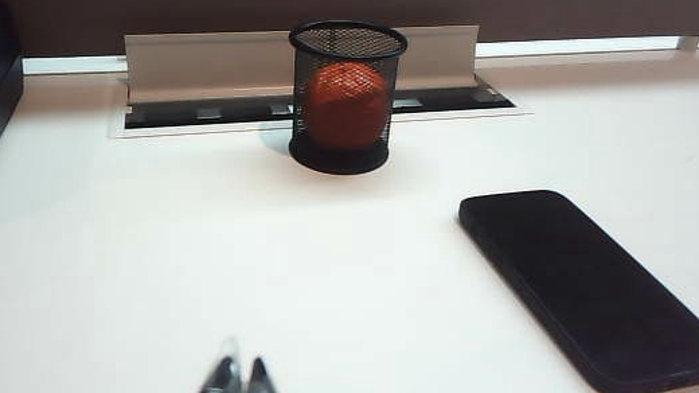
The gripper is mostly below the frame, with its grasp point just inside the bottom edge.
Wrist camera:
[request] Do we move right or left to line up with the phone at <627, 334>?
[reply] Right.
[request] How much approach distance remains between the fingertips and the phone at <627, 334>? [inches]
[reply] Around 6.5in.
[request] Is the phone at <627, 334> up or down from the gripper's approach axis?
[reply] Down.
